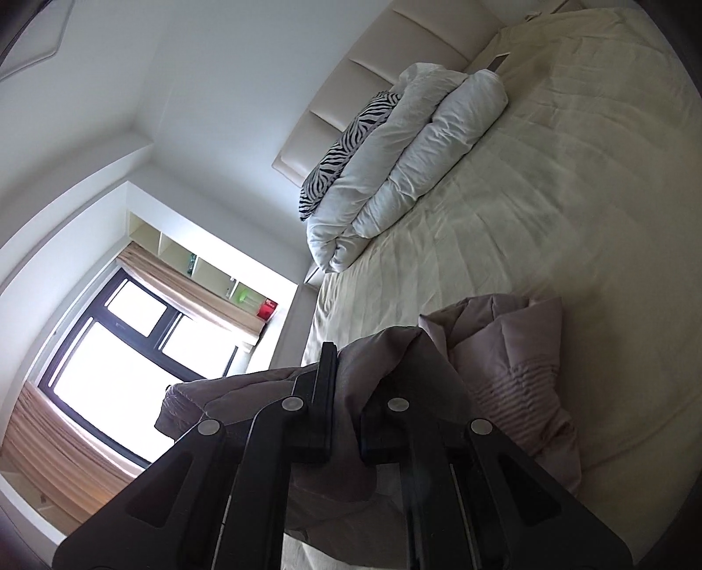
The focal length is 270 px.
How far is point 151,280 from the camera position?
2.15 meters

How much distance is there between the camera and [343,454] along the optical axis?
0.07 meters

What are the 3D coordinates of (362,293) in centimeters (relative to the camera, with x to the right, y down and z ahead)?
(6.1, 3.6, 84.2)

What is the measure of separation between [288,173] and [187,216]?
901 mm

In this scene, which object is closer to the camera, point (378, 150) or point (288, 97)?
point (378, 150)

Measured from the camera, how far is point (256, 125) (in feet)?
5.46

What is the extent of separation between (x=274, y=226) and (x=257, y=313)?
881mm

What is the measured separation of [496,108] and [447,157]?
222 millimetres

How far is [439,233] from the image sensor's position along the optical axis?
628 mm

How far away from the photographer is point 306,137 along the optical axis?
1586 millimetres

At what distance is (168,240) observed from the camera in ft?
7.44

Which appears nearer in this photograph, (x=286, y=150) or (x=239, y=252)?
(x=286, y=150)

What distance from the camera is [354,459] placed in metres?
0.07

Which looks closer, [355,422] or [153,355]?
[355,422]

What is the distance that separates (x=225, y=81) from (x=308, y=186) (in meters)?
1.38

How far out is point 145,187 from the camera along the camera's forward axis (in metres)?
1.76

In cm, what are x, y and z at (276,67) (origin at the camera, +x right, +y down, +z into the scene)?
(-44.5, -143.6, 135.7)

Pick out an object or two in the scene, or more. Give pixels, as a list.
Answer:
- jacket (518, 360)
